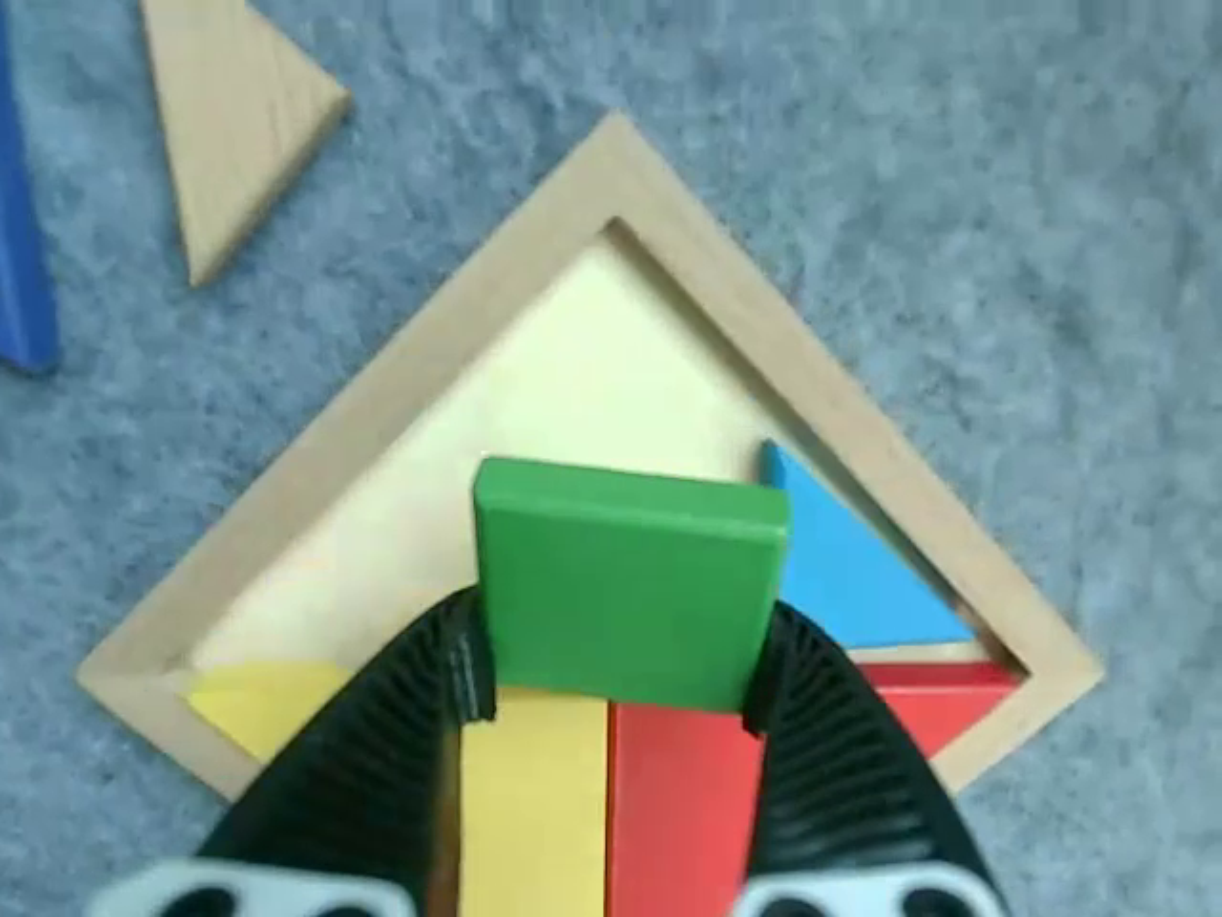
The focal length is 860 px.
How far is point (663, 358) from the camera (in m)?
0.133
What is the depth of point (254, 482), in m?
0.137
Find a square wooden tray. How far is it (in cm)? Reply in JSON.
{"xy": [745, 287], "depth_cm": 12.4}
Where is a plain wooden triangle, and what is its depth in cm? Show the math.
Pixel: (226, 117)
Endpoints: (164, 144), (346, 110)
Size in pixels = √((346 - 164)² + (144 - 110)²) = 185 px
Real size ≈ 2.4 cm
Distance = focal length · real size / size in pixels = 860 · 2.4 / 185 = 11.2 cm
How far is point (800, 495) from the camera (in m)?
0.134
